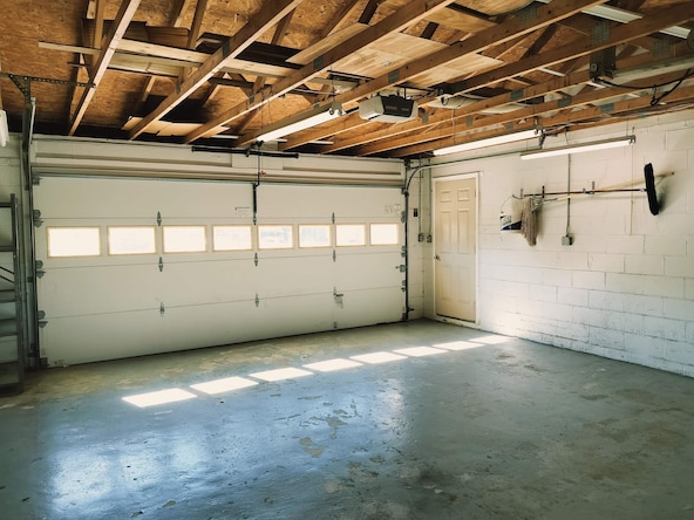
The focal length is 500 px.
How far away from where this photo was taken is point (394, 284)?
304 inches

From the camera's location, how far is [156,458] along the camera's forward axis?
3265 millimetres

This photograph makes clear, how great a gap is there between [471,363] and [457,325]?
204cm

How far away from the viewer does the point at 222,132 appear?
620 cm

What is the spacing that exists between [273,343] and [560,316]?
11.6ft

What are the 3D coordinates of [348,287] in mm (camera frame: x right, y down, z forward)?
(24, 400, 7308)

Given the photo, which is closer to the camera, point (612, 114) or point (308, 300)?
point (612, 114)

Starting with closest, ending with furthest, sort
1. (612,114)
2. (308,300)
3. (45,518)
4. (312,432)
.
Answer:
1. (45,518)
2. (312,432)
3. (612,114)
4. (308,300)

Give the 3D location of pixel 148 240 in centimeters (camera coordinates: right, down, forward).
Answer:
(-235, -23, 589)

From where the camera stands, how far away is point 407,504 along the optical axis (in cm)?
271

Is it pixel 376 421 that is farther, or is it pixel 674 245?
pixel 674 245

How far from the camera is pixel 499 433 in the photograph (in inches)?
142

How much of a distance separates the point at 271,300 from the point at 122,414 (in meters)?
2.84

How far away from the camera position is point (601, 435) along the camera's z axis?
3.58m

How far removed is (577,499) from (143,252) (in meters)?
4.99

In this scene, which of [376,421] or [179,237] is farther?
[179,237]

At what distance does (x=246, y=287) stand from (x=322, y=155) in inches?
84.0

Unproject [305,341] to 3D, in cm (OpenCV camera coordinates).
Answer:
(-54, 106, 654)

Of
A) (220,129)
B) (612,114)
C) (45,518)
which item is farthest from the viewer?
(220,129)

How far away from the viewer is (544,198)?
6.12 m

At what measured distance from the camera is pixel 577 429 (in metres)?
3.68

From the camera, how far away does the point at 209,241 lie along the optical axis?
6251 mm

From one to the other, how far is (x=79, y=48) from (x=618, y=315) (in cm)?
547
